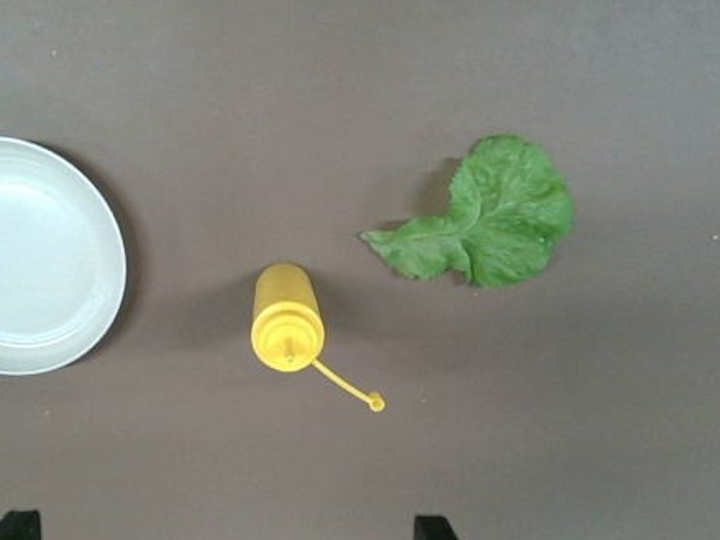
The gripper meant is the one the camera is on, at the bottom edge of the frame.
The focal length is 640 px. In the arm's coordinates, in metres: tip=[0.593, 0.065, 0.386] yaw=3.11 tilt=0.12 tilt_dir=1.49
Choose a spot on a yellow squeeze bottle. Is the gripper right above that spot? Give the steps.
Yellow squeeze bottle: pixel (287, 319)
Spot straight below the gripper: (259, 262)
Error right in the picture ≈ 0.019 m
Error up in the picture ≈ -0.010 m
Picture right, in the arm's axes = (cos(yaw), sin(yaw)) = (cos(3.11), sin(3.11)) = (-1.000, 0.032)
Picture up, in the arm's axes = (-sin(yaw), cos(yaw)) = (-0.032, -1.000)
Move = error right * picture right + error up * picture up = 0.019 * (-1.000, 0.032) + (-0.010) * (-0.032, -1.000) = (-0.019, 0.011) m
Target = tip + move = (0.593, 0.065) + (-0.019, 0.011) = (0.574, 0.076) m
Length of the move = sqrt((-0.019)^2 + 0.011^2) = 0.022 m
Lined up (within 0.02 m)? 0.022 >= 0.02, so no
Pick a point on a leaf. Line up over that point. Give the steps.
Leaf: pixel (502, 228)
Spot straight below the gripper: (259, 262)
Error right in the picture ≈ 0.200 m
Error up in the picture ≈ 0.028 m
Picture right, in the arm's axes = (cos(yaw), sin(yaw)) = (cos(3.11), sin(3.11)) = (-1.000, 0.032)
Picture up, in the arm's axes = (-sin(yaw), cos(yaw)) = (-0.032, -1.000)
Move = error right * picture right + error up * picture up = 0.200 * (-1.000, 0.032) + 0.028 * (-0.032, -1.000) = (-0.201, -0.022) m
Target = tip + move = (0.593, 0.065) + (-0.201, -0.022) = (0.392, 0.043) m
Length of the move = sqrt((-0.201)^2 + (-0.022)^2) = 0.202 m
Lined up before the move (within 0.02 m)? 0.202 >= 0.02, so no
